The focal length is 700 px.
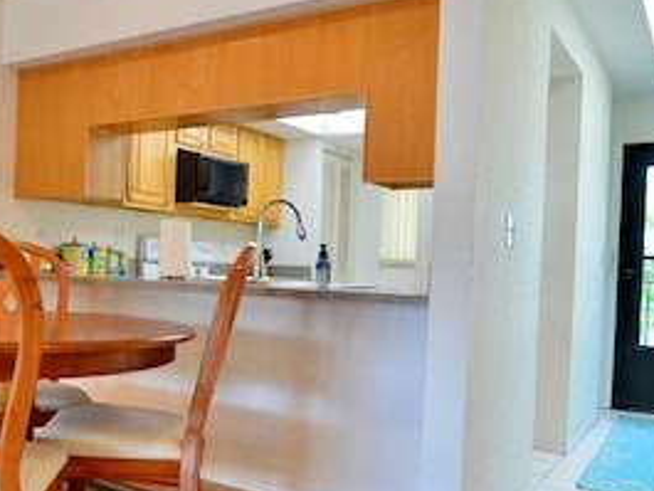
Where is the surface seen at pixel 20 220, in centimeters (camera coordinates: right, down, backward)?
(-179, -14, -391)

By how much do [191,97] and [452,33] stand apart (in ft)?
4.75

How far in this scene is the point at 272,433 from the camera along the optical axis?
284 cm

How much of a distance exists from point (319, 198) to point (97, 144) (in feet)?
9.49

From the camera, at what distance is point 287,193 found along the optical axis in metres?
6.43

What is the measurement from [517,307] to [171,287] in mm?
1441

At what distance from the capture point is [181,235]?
11.7 feet

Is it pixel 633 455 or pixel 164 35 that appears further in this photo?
pixel 633 455

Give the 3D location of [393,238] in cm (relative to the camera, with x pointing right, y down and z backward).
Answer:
(59, -5, -678)

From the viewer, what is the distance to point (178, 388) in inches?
123

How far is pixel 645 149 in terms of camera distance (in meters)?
5.38

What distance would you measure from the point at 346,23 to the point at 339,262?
3983mm

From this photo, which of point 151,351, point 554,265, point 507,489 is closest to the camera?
point 151,351

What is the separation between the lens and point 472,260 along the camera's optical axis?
2.25 m

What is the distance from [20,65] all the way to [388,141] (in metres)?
2.27

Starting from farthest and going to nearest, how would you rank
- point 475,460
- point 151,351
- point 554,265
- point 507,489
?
1. point 554,265
2. point 507,489
3. point 475,460
4. point 151,351

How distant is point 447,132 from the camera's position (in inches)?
90.9

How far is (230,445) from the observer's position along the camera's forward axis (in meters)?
2.93

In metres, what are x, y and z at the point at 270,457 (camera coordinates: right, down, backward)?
(-0.24, 0.88, -2.84)

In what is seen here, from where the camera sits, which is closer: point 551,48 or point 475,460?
point 475,460

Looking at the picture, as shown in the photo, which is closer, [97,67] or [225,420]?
[225,420]

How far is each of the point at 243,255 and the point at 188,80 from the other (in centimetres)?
160

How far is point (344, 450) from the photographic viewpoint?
2684mm
